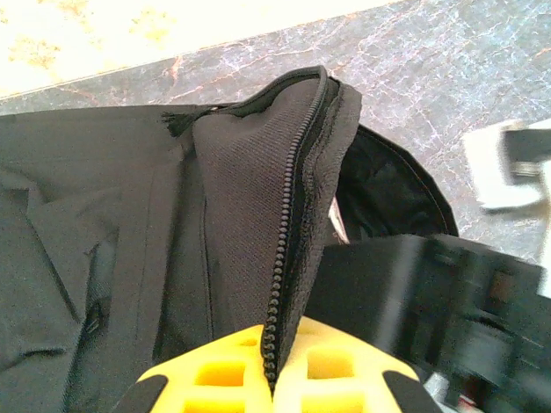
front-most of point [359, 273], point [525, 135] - point [359, 273]
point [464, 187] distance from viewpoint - 406 mm
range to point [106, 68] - 442 mm
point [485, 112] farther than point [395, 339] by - 326 mm
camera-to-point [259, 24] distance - 464 mm
